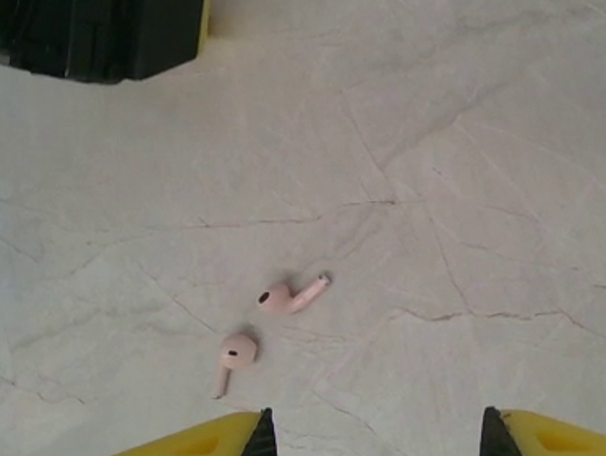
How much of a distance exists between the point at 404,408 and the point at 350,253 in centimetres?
6.9

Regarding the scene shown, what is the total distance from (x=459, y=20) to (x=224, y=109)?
12.3 cm

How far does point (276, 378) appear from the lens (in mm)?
291

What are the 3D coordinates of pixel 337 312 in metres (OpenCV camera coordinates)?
(0.016, 0.037, 0.281)

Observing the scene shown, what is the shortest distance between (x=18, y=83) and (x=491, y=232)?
0.296 metres

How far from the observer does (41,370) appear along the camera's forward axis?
35.8cm

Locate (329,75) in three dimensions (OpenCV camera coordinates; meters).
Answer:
(0.013, -0.071, 0.296)

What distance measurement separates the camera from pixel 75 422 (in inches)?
13.50

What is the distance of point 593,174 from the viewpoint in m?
0.237

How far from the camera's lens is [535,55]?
0.826 ft

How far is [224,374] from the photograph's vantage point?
0.303 meters

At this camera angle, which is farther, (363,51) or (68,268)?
(68,268)

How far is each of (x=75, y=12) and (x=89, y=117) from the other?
12.9 cm

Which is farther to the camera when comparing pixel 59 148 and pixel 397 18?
pixel 59 148

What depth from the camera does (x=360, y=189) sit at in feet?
0.926

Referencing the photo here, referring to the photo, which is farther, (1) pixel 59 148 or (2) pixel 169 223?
(1) pixel 59 148

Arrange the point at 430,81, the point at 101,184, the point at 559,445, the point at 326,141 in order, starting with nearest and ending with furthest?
the point at 559,445
the point at 430,81
the point at 326,141
the point at 101,184

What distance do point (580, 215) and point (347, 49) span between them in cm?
12.9

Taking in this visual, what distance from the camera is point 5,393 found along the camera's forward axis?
369 millimetres

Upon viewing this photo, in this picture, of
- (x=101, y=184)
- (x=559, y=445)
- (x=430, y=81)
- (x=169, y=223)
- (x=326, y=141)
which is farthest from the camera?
(x=101, y=184)

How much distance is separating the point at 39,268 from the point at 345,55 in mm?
207

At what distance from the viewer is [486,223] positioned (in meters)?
0.254

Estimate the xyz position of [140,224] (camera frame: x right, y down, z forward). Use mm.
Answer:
(-83, -2, 338)
